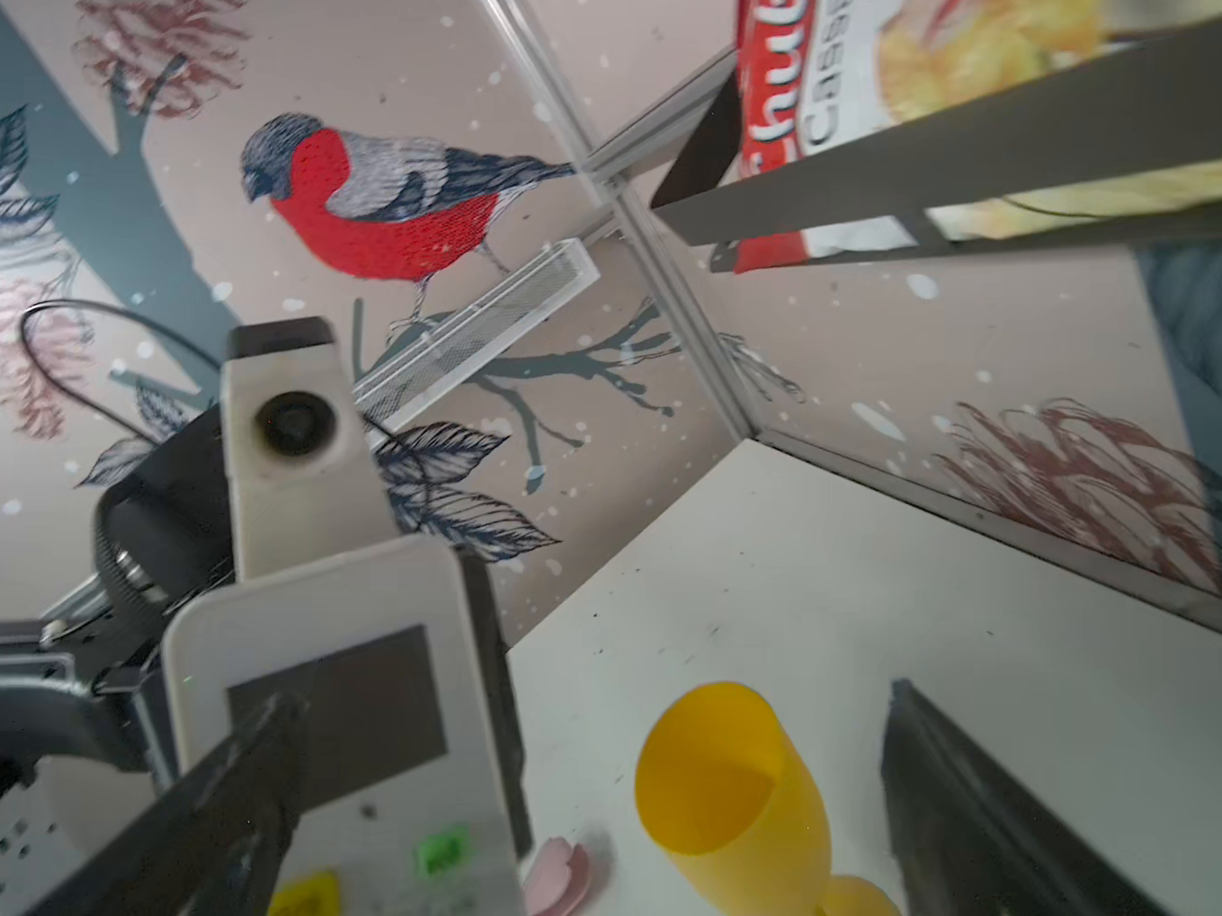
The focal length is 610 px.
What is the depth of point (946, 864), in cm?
7.9
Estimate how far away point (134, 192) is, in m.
0.68
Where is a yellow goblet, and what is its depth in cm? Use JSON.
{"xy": [728, 799], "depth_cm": 33.4}
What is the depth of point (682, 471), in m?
0.91
